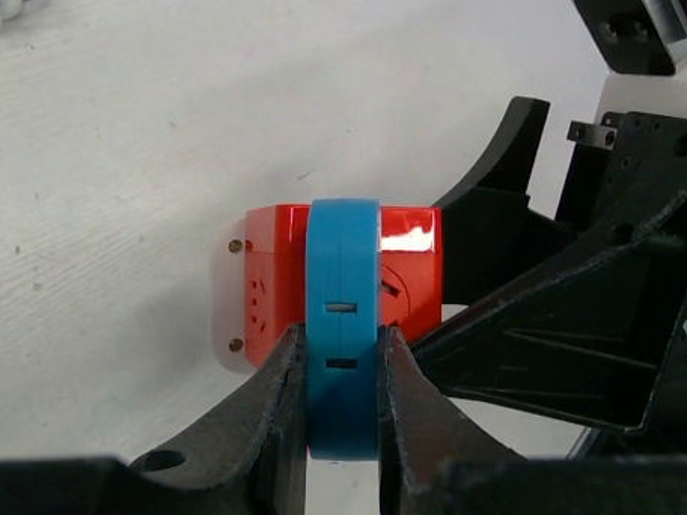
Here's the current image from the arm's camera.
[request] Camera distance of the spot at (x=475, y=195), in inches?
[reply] 10.0 in
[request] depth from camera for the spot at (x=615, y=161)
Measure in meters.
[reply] 0.212 m
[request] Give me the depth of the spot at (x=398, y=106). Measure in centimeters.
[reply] 41.9 cm
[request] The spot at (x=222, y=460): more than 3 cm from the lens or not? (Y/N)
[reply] Y
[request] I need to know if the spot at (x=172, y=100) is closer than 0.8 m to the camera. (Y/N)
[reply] Y
